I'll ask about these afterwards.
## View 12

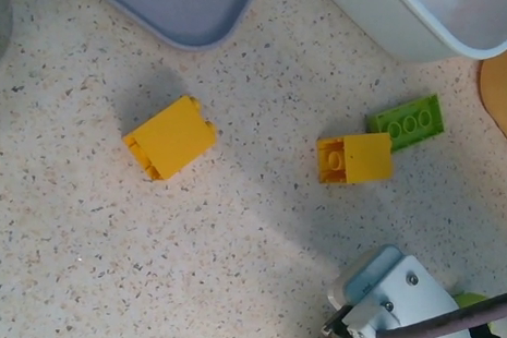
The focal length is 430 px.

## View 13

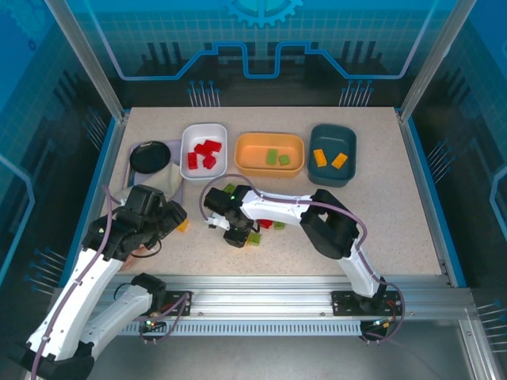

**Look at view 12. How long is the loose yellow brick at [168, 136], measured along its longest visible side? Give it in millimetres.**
45

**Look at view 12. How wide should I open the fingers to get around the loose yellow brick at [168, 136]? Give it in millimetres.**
31

